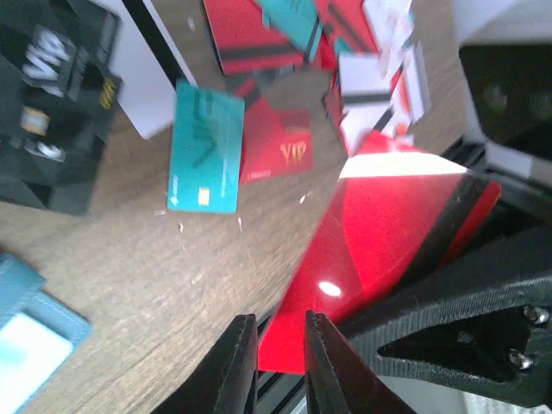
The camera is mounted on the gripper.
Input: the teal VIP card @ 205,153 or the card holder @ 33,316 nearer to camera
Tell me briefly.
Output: It's the card holder.
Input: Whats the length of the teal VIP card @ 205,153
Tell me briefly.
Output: Probably 86 millimeters.
